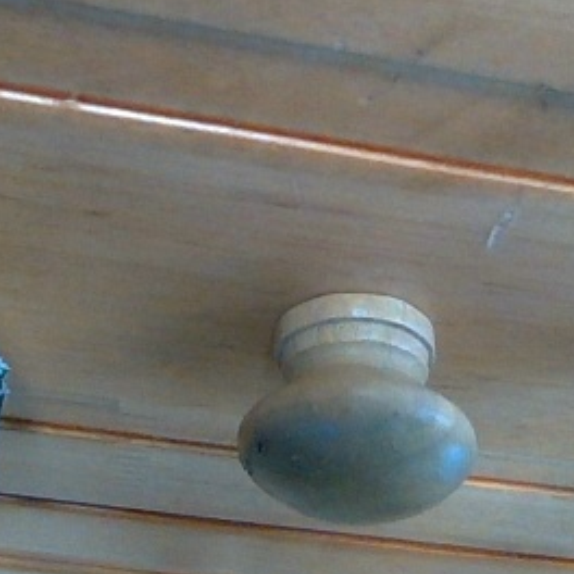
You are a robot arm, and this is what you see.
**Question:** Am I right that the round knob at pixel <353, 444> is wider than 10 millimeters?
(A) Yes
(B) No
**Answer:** (A) Yes

